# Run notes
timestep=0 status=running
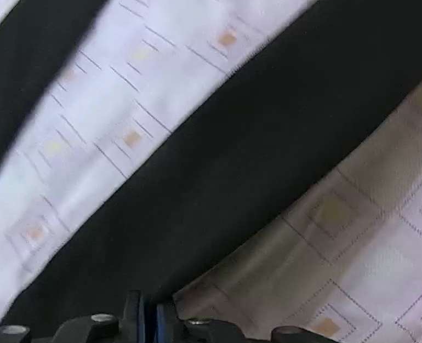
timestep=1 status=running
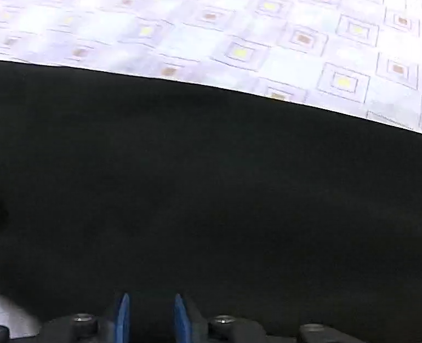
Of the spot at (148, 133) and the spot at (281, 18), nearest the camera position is the spot at (148, 133).
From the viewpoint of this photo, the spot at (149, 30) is thirty-one centimetres away.
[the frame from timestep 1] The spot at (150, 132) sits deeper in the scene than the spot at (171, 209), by three centimetres.
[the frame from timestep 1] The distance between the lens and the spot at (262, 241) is twenty-one centimetres.
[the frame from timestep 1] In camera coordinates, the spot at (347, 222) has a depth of twenty-one centimetres.
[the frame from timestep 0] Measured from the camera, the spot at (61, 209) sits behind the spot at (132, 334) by fifteen centimetres.
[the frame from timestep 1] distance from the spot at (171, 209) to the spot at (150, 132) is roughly six centimetres
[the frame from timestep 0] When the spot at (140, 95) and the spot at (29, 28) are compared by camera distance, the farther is the spot at (29, 28).
